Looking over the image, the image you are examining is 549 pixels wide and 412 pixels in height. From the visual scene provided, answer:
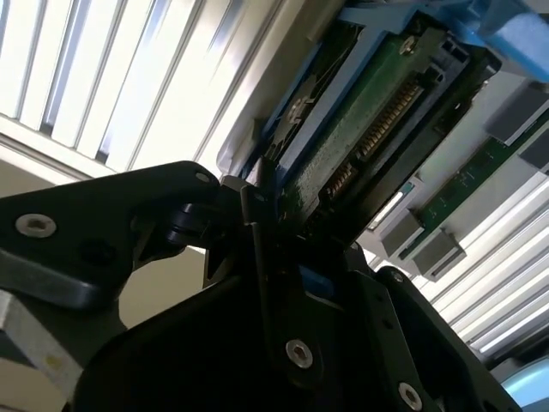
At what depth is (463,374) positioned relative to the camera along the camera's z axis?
3.25 inches

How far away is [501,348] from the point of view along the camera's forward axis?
0.36 meters

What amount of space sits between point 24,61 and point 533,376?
49.5cm

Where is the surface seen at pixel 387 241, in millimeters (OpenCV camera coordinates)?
(90, 29, 268)

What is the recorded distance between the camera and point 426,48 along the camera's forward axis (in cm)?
9.2

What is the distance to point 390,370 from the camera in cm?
7.1

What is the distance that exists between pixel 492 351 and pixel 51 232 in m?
0.43

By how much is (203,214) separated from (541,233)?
0.30 meters

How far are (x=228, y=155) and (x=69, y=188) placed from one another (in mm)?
167

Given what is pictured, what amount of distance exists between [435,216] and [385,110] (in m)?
0.18

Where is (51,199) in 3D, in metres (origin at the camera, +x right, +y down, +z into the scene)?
(-0.050, -0.001, 0.075)

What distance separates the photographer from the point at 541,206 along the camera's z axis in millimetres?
265

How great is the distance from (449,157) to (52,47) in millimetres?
275

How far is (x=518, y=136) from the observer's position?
0.21m

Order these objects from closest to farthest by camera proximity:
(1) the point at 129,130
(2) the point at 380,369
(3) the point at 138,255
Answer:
(2) the point at 380,369 < (3) the point at 138,255 < (1) the point at 129,130

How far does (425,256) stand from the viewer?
0.28 meters

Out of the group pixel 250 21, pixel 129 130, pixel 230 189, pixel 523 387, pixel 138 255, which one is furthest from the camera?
pixel 523 387

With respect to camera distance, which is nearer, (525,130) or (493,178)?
(525,130)

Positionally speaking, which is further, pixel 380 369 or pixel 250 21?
pixel 250 21

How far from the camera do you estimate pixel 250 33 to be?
20.8 cm

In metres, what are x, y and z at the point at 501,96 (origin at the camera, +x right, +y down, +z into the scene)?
(0.147, -0.070, 0.216)

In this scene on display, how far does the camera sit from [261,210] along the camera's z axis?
0.11 m

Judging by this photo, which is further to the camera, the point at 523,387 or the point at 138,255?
the point at 523,387
